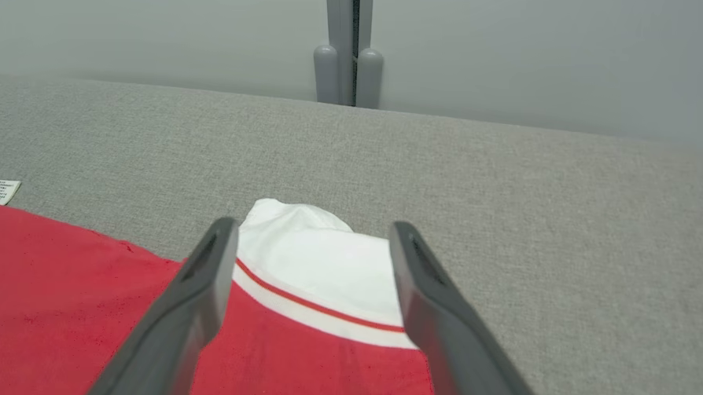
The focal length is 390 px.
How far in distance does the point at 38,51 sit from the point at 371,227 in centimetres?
84.9

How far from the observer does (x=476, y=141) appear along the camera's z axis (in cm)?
33.3

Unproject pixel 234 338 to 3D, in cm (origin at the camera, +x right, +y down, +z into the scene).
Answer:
(-6.7, 8.0, 21.1)

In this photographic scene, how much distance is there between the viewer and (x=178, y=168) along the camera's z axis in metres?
0.299

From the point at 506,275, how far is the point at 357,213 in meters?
0.104

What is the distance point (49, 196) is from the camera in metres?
0.280

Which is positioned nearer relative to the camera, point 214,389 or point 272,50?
point 214,389

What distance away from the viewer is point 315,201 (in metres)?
0.280

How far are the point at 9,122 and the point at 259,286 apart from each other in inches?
12.98

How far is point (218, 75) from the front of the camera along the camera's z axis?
68.2 centimetres

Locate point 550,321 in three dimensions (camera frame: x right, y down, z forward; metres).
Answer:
(0.117, 0.074, 0.234)

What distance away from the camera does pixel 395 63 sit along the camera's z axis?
59.8cm

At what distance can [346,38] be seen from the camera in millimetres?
584

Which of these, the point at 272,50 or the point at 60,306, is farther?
the point at 272,50

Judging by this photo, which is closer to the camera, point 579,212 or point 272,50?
point 579,212

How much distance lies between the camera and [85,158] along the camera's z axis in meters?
0.307

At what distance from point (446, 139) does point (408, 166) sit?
49mm

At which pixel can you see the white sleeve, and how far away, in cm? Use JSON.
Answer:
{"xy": [311, 268], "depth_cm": 23.3}
